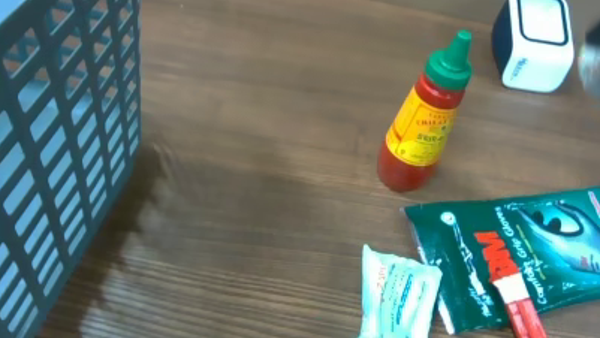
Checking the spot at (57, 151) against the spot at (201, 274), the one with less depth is the spot at (57, 151).
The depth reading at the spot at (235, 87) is 0.595 m.
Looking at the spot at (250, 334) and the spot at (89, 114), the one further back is the spot at (250, 334).
